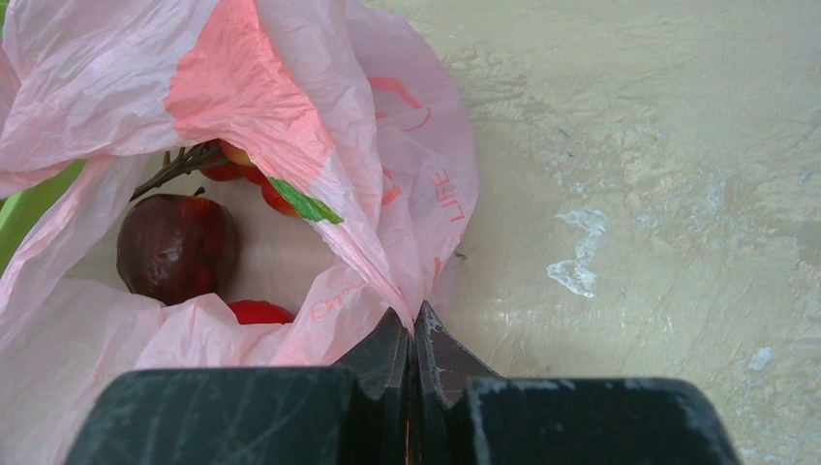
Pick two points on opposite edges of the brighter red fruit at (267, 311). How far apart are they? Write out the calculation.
Real size ≈ 3.4 cm
Edge pixels: (233, 311), (289, 311)
Size in pixels = 289 - 233 = 56 px
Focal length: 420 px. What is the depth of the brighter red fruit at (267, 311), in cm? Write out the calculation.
Depth = focal length * real size / size in pixels = 420 * 3.4 / 56 = 25.5 cm
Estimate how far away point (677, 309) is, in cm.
25.5
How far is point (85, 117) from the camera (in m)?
0.16
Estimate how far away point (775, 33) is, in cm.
28.2
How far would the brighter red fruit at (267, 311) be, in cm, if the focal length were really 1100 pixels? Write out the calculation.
Depth = focal length * real size / size in pixels = 1100 * 3.4 / 56 = 66.8 cm
